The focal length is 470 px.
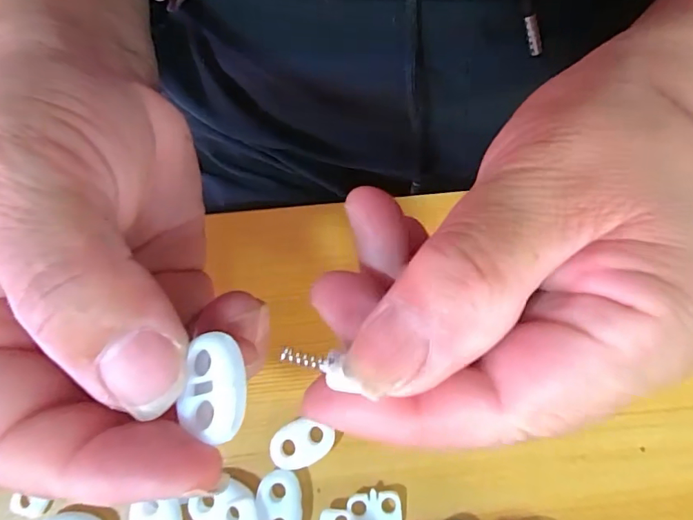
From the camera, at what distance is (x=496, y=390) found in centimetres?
8.9

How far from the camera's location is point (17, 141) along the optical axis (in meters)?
0.101

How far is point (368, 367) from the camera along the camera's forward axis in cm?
9.1

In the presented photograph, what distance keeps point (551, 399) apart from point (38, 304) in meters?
0.096

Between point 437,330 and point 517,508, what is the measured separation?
0.367 ft

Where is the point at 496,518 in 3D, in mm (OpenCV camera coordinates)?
(52, 87, 165)

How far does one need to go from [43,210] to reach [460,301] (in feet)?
0.270

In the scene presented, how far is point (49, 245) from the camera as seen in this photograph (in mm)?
94

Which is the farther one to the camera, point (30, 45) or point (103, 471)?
point (30, 45)

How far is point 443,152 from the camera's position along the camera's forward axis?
250 millimetres

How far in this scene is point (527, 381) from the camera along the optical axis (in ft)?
0.285

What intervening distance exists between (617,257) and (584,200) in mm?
13

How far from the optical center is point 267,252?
19.1 cm

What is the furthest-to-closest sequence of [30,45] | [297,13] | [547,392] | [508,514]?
[297,13] > [508,514] > [30,45] > [547,392]

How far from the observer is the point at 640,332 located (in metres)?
0.083

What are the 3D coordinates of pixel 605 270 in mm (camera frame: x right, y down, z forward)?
(51, 2, 88)

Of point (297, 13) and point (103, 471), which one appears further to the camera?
point (297, 13)

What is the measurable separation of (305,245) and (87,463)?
0.112m

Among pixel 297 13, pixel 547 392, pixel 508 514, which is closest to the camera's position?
pixel 547 392

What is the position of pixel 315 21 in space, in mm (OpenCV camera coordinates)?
(-14, -111, 209)

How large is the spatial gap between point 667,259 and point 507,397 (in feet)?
0.134

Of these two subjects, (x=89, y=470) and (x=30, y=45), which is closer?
(x=89, y=470)

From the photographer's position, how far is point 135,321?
98 millimetres
